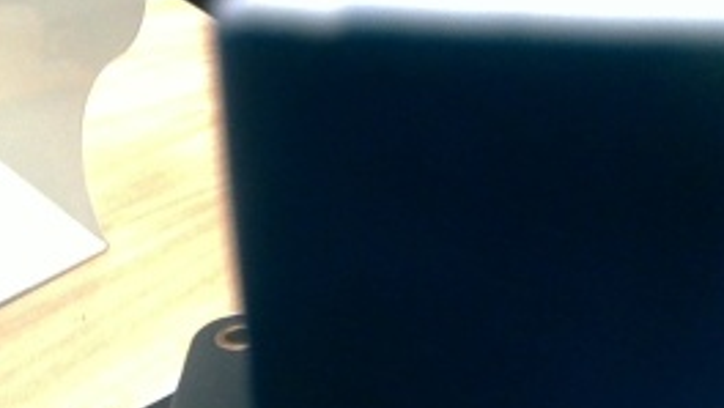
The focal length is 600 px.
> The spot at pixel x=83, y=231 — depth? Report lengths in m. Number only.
0.315
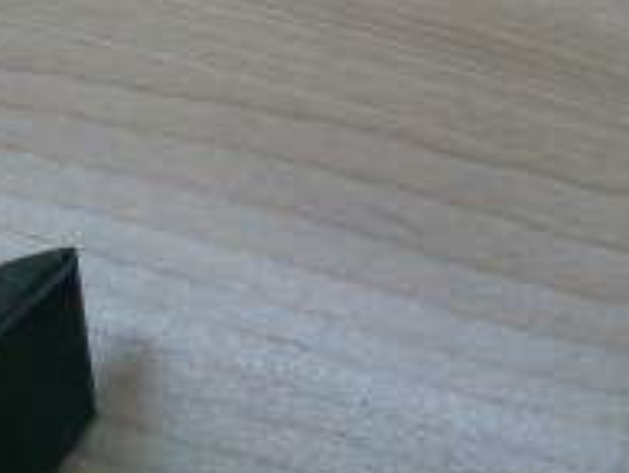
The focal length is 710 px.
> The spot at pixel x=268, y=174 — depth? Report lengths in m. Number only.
0.113
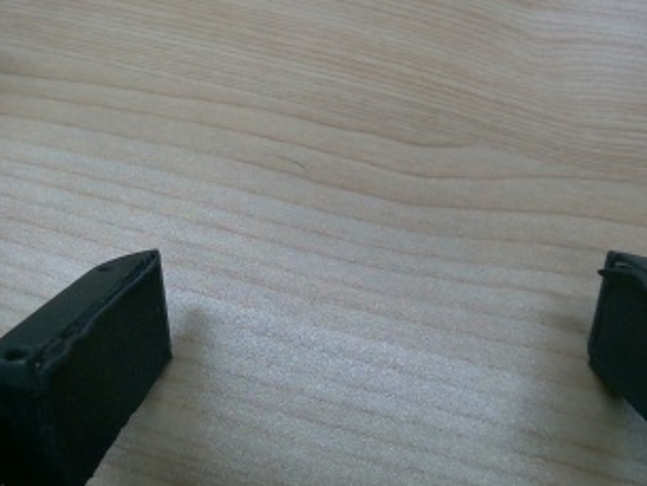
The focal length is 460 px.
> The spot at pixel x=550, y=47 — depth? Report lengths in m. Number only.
0.136
